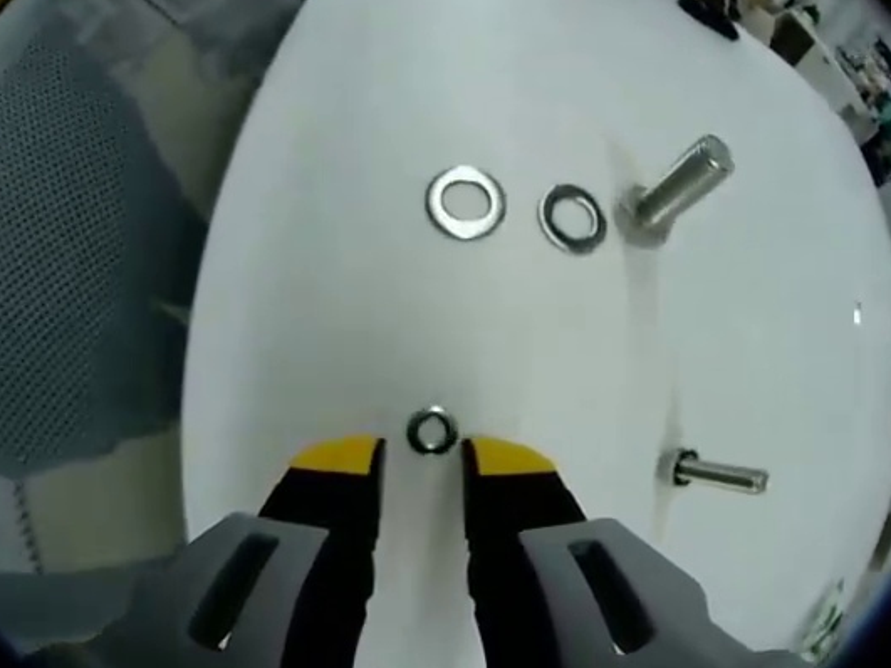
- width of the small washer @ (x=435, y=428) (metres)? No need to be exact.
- Looks like 0.02 m.
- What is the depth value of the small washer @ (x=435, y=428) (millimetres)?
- Roughly 124 mm from the viewpoint.
